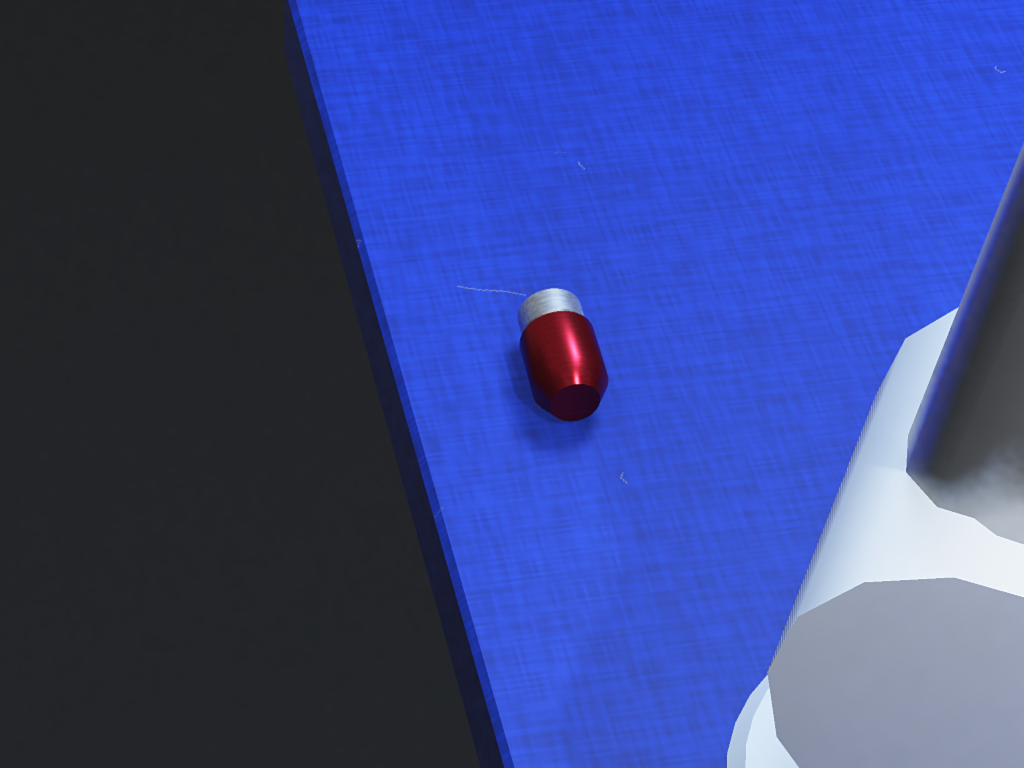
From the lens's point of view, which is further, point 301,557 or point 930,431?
point 301,557

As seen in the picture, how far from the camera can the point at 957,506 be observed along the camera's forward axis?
622mm

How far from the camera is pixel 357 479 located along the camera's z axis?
1995 mm

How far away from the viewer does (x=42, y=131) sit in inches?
88.48

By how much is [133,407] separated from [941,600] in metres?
1.462

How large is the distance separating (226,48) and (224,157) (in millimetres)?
133

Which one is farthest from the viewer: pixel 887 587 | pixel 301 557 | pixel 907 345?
pixel 301 557

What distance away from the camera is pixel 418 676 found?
1.871 m

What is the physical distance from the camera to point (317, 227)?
2.182m

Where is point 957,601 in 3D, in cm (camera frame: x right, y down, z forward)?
(8.8, 4.3, 61.1)

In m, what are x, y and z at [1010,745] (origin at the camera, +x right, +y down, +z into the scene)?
(0.102, 0.074, 0.632)

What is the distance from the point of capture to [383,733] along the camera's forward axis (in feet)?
6.024

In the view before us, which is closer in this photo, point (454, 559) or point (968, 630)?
point (968, 630)

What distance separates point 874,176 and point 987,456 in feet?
1.086

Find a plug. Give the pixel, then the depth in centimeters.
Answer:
(561, 355), 83.3 centimeters

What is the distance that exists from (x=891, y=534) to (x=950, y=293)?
27.8cm

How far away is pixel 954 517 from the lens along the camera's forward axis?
622 mm

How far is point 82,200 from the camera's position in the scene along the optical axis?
7.189 ft
